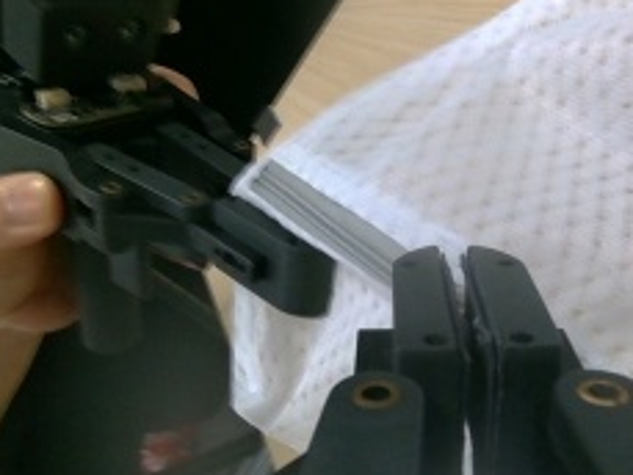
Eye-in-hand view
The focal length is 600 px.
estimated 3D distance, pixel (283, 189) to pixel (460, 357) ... 10 centimeters.
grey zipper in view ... Yes.
